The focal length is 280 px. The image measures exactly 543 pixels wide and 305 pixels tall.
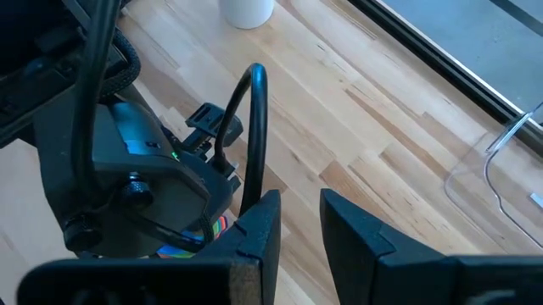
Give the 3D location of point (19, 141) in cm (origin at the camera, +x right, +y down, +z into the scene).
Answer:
(-42.1, -1.9, 44.5)

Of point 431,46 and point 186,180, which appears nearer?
point 186,180

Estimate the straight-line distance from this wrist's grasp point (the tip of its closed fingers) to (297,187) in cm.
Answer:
31.5

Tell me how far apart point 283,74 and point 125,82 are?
349mm

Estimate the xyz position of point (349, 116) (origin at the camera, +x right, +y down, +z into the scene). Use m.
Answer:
(0.120, -0.060, 0.449)

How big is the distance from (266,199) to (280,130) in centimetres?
35.7

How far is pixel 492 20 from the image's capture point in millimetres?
1465

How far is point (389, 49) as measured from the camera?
478 mm

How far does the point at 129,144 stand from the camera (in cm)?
12.6

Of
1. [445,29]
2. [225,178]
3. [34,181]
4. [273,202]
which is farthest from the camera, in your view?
[445,29]

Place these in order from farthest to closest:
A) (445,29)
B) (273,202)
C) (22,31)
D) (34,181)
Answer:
(445,29), (34,181), (22,31), (273,202)

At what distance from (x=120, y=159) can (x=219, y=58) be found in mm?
400

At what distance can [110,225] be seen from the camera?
12.6 centimetres

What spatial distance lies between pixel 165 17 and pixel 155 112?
187mm

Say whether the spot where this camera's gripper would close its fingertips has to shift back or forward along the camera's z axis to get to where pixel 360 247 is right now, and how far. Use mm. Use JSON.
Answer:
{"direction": "back", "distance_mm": 41}

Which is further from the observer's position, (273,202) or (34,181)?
(34,181)

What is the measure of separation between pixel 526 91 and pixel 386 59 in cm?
139.6

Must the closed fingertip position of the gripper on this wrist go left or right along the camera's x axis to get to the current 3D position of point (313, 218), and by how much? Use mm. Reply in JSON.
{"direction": "right", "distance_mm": 44}

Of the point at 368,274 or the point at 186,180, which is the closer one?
the point at 368,274

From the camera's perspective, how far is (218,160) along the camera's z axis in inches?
8.72

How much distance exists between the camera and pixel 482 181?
1.378ft

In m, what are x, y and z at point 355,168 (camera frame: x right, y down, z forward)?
(0.123, 0.023, 0.428)

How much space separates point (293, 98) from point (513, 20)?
1716mm

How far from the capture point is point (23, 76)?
0.13m

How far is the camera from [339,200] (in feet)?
0.30

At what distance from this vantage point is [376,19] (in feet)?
1.60

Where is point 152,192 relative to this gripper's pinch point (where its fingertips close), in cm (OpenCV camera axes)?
(-6.9, 0.0, 2.0)
